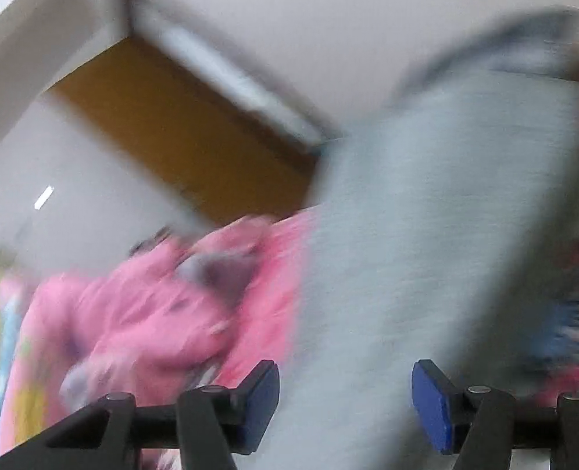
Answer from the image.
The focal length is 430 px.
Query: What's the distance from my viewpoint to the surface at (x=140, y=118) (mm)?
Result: I'd say 2479 millimeters.
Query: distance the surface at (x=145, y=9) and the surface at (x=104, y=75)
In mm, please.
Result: They're about 522 millimeters apart.
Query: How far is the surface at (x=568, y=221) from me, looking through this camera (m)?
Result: Depth: 0.191 meters.
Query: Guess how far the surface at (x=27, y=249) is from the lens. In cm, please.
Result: Maybe 249.6 centimeters.
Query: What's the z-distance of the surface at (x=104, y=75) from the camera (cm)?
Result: 249.2 centimeters from the camera.
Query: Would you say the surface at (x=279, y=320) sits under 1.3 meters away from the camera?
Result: Yes.
